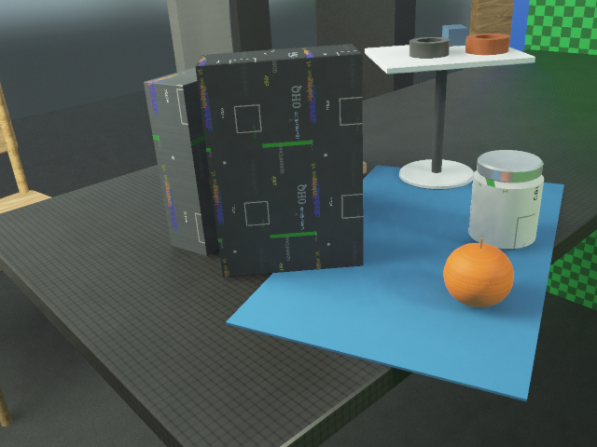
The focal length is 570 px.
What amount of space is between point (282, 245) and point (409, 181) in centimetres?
29.1

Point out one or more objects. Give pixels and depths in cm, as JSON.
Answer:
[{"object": "box", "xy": [284, 156], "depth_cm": 57.1}, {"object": "block", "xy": [455, 34], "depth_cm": 80.7}]

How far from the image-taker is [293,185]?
58.5cm

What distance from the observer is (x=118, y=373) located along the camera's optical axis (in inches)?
19.44

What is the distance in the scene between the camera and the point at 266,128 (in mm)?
557

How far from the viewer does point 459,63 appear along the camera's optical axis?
710 mm

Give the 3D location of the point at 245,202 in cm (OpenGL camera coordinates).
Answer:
(-5.4, 2.2, -59.0)

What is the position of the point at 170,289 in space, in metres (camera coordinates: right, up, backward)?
(-0.138, -0.071, -0.615)

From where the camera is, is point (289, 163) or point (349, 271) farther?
point (349, 271)

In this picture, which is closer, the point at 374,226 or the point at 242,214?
the point at 242,214

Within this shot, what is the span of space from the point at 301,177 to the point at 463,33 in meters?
0.387

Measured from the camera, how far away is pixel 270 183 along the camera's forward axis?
58.3cm

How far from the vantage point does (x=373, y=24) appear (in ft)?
8.260

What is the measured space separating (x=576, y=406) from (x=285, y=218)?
4.091 ft

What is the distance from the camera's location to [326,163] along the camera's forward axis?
0.577 meters

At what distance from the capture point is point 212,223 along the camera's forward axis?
671 millimetres

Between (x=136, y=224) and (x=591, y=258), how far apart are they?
154.8cm
